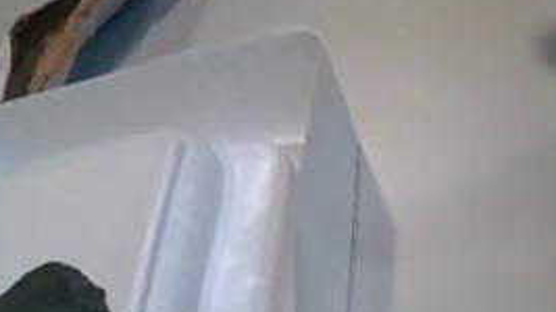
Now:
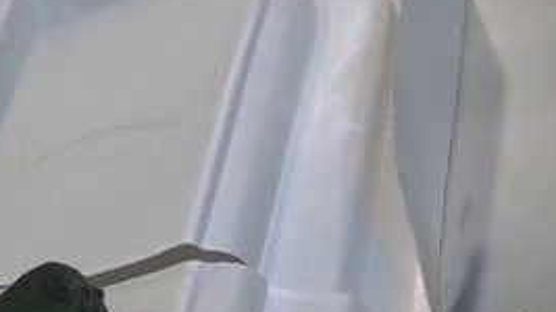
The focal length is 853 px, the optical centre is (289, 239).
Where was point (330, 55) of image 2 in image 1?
[236, 218]
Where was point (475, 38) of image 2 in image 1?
[368, 189]
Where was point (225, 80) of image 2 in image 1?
[142, 245]
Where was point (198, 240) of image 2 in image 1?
out of view
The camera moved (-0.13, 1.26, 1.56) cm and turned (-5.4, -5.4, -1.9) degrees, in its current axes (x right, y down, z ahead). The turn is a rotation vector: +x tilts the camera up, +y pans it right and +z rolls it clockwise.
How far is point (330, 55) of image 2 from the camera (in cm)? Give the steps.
Match in image 1: (236, 218)
Lens distortion: small
With the camera's turn undone = (236, 218) rotated by (5.4, 5.4, 1.9) degrees = (318, 137)
Disparity in y = 137 - 55 = 82 px
Pixels from centre = 137 - 239 = -102 px
Depth = (focal length * move down - pixels from centre * move ahead) / disparity = (853 * 1.26 - (-102) * 1.56) / 82 = (1074.78 - (-159.12)) / 82 = 1233.9 / 82 = 15.0 cm
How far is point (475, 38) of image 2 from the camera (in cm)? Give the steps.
Match in image 1: (368, 189)
Lens distortion: small
With the camera's turn undone = (368, 189) rotated by (5.4, 5.4, 1.9) degrees = (454, 110)
Disparity in y = 110 - 38 = 72 px
Pixels from centre = 110 - 239 = -129 px
Depth = (focal length * move down - pixels from centre * move ahead) / disparity = (853 * 1.26 - (-129) * 1.56) / 72 = (1074.78 - (-201.24)) / 72 = 1276.02 / 72 = 17.7 cm
